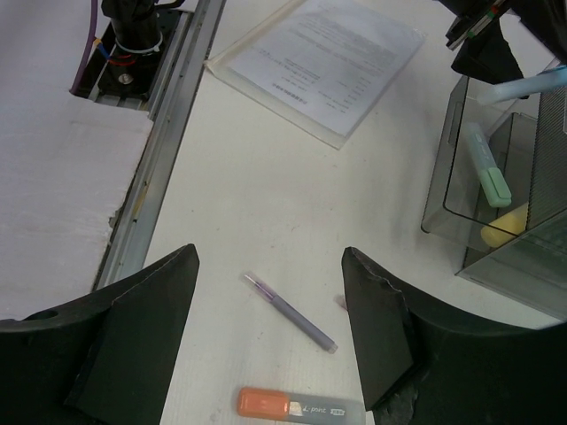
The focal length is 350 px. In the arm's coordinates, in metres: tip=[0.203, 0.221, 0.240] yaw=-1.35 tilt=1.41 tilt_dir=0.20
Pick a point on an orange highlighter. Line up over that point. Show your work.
Orange highlighter: pixel (259, 403)
Where the gripper would land: (242, 347)
Offset right in the image ≈ 0.017 m
Offset up in the image ≈ -0.050 m
Image right, in the arm's axes = (cos(yaw), sin(yaw)) = (cos(-1.35), sin(-1.35)) = (0.219, -0.976)
Image up, in the arm's axes = (-sin(yaw), cos(yaw)) = (0.976, 0.219)
Move = offset right * image right + offset up * image up = 0.017 * (0.219, -0.976) + (-0.050) * (0.976, 0.219) = (-0.045, -0.028) m
Target = tip + move = (0.203, 0.221) + (-0.045, -0.028) = (0.158, 0.193) m
Length of the move = sqrt((-0.045)^2 + (-0.028)^2) = 0.053 m
Lined up before the move (within 0.02 m)? 0.053 >= 0.02, so no
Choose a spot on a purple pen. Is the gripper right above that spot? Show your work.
Purple pen: pixel (268, 294)
Where the gripper would land: (242, 347)
Offset right in the image ≈ 0.024 m
Offset up in the image ≈ 0.053 m
Image right, in the arm's axes = (cos(yaw), sin(yaw)) = (cos(-1.35), sin(-1.35)) = (0.219, -0.976)
Image up, in the arm's axes = (-sin(yaw), cos(yaw)) = (0.976, 0.219)
Move = offset right * image right + offset up * image up = 0.024 * (0.219, -0.976) + 0.053 * (0.976, 0.219) = (0.057, -0.012) m
Target = tip + move = (0.203, 0.221) + (0.057, -0.012) = (0.260, 0.209) m
Length of the move = sqrt(0.057^2 + (-0.012)^2) = 0.058 m
Lined up (within 0.02 m)? 0.058 >= 0.02, so no
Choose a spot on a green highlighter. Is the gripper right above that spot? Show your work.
Green highlighter: pixel (499, 195)
Where the gripper would land: (242, 347)
Offset right in the image ≈ 0.264 m
Offset up in the image ≈ 0.151 m
Image right, in the arm's axes = (cos(yaw), sin(yaw)) = (cos(-1.35), sin(-1.35)) = (0.219, -0.976)
Image up, in the arm's axes = (-sin(yaw), cos(yaw)) = (0.976, 0.219)
Move = offset right * image right + offset up * image up = 0.264 * (0.219, -0.976) + 0.151 * (0.976, 0.219) = (0.205, -0.225) m
Target = tip + move = (0.203, 0.221) + (0.205, -0.225) = (0.408, -0.004) m
Length of the move = sqrt(0.205^2 + (-0.225)^2) = 0.304 m
Lined up (within 0.02 m)? 0.304 >= 0.02, so no
